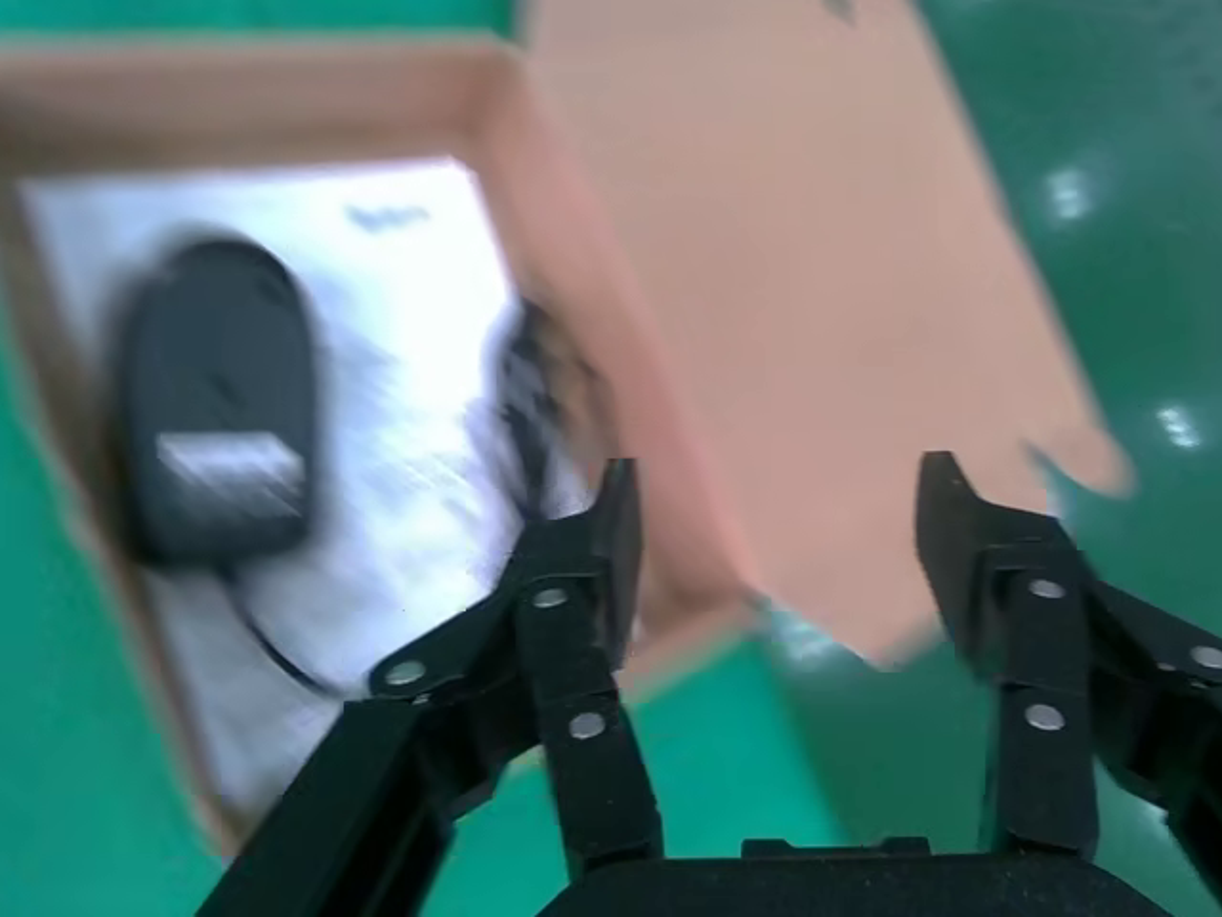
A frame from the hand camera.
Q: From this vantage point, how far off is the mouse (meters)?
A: The mouse has a depth from the camera of 0.269 m.
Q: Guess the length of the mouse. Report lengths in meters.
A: Along its longest axis, the mouse measures 0.113 m.
